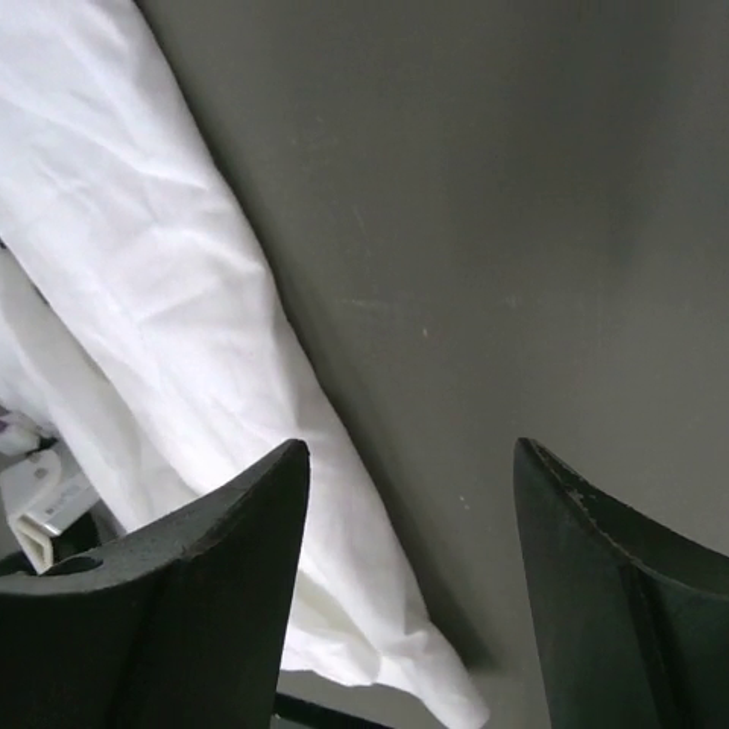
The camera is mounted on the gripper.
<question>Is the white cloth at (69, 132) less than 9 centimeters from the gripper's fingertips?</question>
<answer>no</answer>
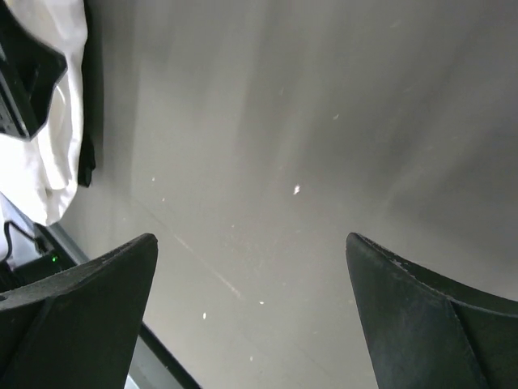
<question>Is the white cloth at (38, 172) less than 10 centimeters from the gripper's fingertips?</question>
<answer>no</answer>
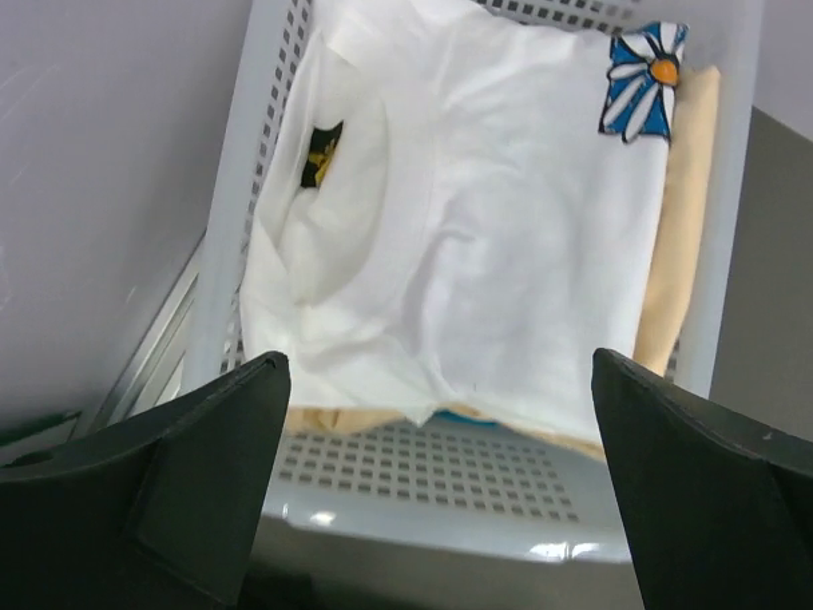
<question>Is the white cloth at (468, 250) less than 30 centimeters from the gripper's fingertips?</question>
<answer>yes</answer>
